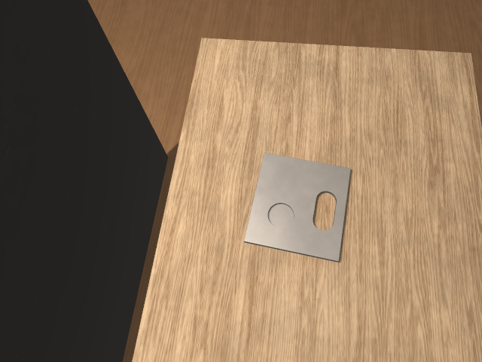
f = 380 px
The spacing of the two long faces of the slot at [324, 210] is 4 cm.
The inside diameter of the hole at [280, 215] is 5 cm.
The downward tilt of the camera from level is 67°.
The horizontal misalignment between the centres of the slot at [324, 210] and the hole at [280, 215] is 8 cm.
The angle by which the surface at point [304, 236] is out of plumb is 90°.
